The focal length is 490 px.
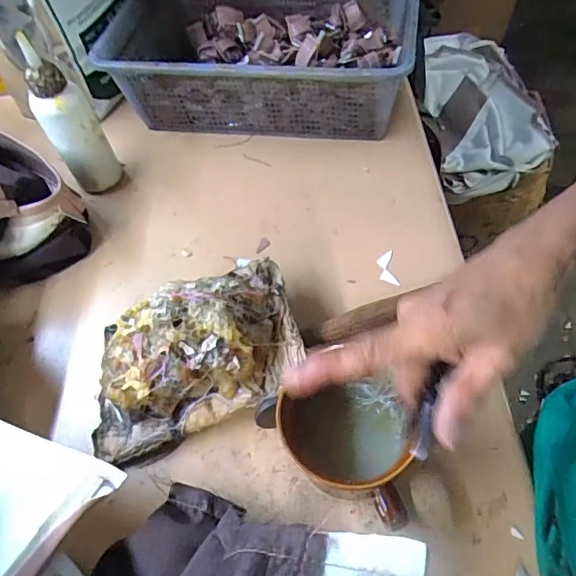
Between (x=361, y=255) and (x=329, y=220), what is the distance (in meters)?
0.053

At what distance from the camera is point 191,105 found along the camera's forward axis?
1.712 ft

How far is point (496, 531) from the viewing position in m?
0.293

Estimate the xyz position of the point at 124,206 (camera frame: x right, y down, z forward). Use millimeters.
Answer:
(-160, -80, 503)

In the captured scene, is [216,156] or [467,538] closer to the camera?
[467,538]

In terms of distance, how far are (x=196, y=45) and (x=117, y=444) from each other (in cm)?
47.8

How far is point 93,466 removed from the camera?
0.295 m

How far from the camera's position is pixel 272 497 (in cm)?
32.3

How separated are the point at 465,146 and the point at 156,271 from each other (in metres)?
0.833

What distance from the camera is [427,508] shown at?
0.306 m

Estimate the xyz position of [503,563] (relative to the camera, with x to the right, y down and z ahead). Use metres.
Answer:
(0.131, 0.168, 0.283)

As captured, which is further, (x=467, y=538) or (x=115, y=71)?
(x=115, y=71)

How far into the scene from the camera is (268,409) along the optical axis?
327mm

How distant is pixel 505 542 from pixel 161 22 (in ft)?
2.028

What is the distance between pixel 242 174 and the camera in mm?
504

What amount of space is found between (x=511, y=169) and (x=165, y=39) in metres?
0.720

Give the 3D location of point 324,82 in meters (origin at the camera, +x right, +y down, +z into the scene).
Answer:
(0.034, -0.185, 0.452)

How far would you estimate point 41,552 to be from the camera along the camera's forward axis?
0.870 ft

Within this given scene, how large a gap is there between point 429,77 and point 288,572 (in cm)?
116.6

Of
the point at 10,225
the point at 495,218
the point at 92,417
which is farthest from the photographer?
the point at 495,218

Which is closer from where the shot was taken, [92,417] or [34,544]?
[34,544]

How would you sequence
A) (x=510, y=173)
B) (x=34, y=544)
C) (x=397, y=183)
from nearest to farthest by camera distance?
(x=34, y=544) < (x=397, y=183) < (x=510, y=173)

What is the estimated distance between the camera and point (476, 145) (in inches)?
41.10
